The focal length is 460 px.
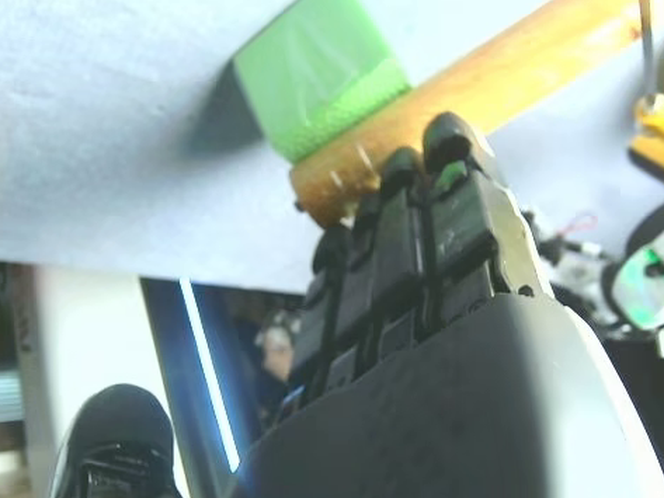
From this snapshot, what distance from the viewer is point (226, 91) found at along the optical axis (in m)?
0.220

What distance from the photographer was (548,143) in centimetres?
37.9

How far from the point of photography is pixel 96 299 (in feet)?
1.923

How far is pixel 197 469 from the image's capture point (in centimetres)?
49.1

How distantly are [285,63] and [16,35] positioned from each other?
9.3 cm

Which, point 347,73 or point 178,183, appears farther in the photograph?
point 178,183

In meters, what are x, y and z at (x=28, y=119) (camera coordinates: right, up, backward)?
(-0.122, 0.052, -0.194)

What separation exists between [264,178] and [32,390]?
472mm

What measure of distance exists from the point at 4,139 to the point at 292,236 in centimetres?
18.4

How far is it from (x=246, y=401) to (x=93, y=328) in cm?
20.7

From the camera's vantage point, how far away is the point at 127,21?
17.9 cm

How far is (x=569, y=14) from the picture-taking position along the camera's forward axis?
0.159 m

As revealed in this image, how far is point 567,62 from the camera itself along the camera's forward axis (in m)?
0.161

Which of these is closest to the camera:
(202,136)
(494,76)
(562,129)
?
(494,76)

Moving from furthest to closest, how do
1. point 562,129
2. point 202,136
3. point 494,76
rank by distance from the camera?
point 562,129 > point 202,136 > point 494,76

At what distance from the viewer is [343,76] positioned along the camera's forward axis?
0.172 m

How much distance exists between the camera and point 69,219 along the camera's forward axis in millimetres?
246

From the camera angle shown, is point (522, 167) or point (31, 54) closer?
point (31, 54)

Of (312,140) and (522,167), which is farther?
(522,167)

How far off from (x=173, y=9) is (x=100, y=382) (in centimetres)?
47.0

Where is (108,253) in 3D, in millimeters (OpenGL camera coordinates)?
(-134, -3, -280)

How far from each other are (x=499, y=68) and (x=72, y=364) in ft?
1.795

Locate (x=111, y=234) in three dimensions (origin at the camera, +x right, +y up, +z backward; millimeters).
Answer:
(-126, 8, -269)
